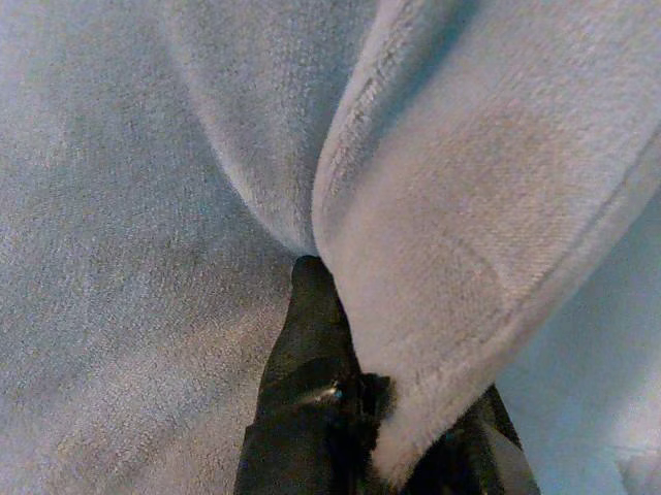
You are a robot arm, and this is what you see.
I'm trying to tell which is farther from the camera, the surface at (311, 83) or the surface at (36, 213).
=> The surface at (36, 213)
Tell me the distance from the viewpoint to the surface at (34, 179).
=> Around 8.4 cm
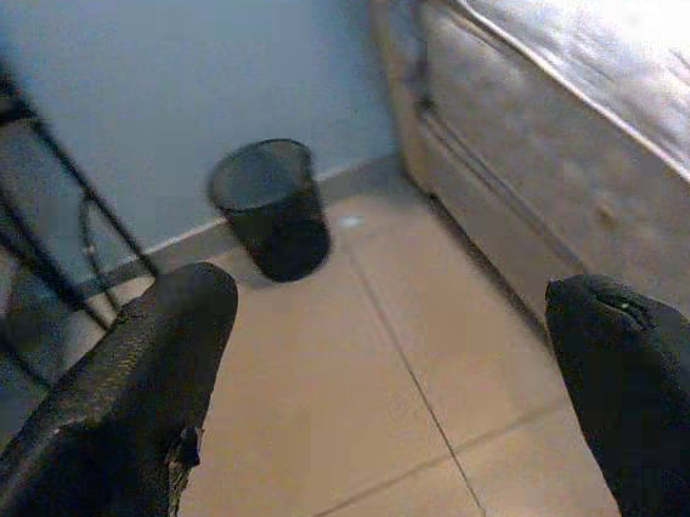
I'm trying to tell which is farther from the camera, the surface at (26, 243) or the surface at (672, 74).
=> The surface at (26, 243)
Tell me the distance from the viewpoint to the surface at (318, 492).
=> Around 85.5 cm
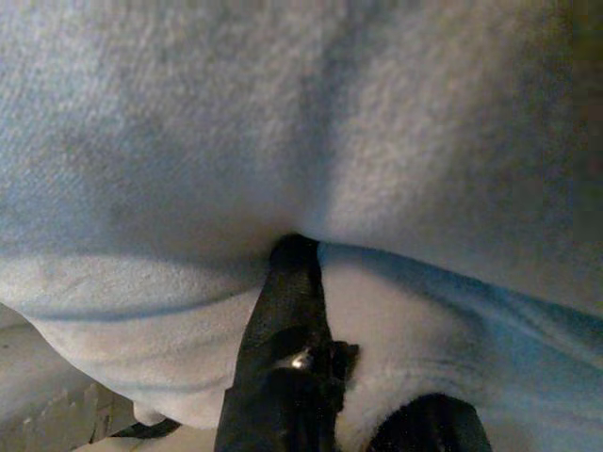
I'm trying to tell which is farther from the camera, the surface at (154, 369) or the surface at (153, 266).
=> The surface at (154, 369)
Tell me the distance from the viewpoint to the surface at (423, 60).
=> Around 5.8 cm
